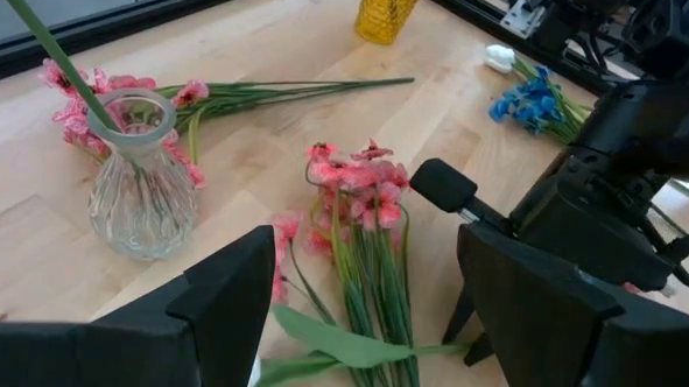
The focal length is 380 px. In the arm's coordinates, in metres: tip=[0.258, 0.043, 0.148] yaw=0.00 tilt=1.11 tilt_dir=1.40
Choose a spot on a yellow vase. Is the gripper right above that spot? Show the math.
Yellow vase: at (389, 0)
Spot straight below the gripper: (264, 382)
Gap right in the picture ~ 0.094 m
Gap up in the picture ~ 0.420 m
Picture right, in the arm's axes = (cos(yaw), sin(yaw)) = (cos(0.00), sin(0.00)) = (1.000, 0.000)
Picture up, in the arm's axes = (-sin(yaw), cos(yaw)) = (0.000, 1.000)
Move = gap right * picture right + gap up * picture up = 0.094 * (1.000, 0.000) + 0.420 * (0.000, 1.000) = (0.094, 0.420) m
New position = tip + move = (0.258, 0.043) + (0.094, 0.420) = (0.352, 0.463) m
Length of the move = sqrt(0.094**2 + 0.420**2) = 0.430 m
Lined up (within 0.02 m)? 0.430 >= 0.02, so no
